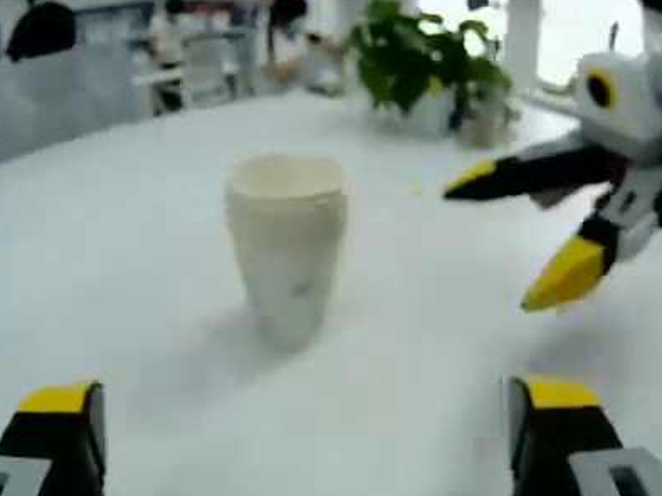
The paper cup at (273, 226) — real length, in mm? 127 mm.
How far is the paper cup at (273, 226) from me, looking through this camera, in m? 0.182 m.
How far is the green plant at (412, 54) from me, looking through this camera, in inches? 23.8 in.
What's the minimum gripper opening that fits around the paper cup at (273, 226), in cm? 5.8 cm.
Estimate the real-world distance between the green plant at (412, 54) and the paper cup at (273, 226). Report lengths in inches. 23.2 in.
